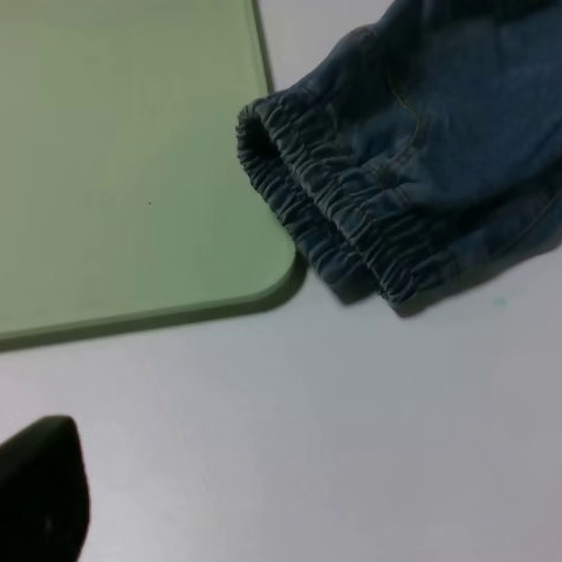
Is the tray located at column 108, row 164 left or right of the gripper, and by how much?
=> Left 11.5 centimetres.
distance from camera to the tray located at column 108, row 164?
=> 33.7 centimetres.
